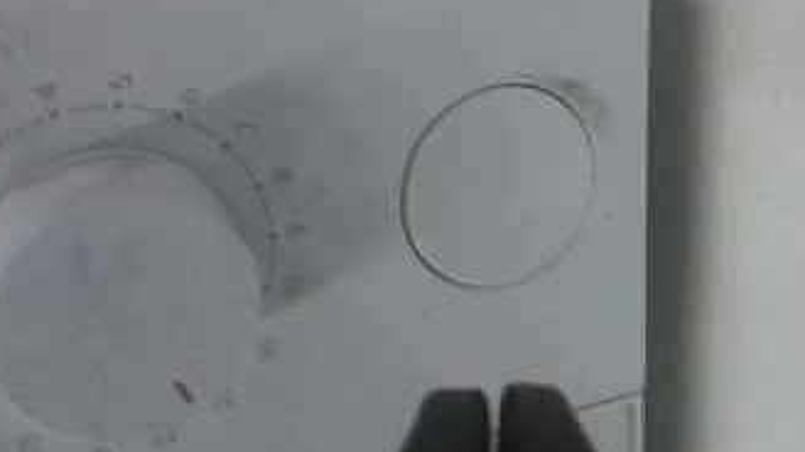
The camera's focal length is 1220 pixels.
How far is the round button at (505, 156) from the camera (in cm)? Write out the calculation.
Real span ≈ 3.6 cm
Edges: (477, 289), (521, 83)
Span in pixels = √((521 − 477)² + (289 − 83)²) = 211 px
Depth = focal length × real span ÷ span in pixels = 1220 × 3.6 ÷ 211 = 20.8 cm
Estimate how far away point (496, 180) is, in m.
0.20
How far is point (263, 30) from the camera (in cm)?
17.7
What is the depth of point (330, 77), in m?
0.18
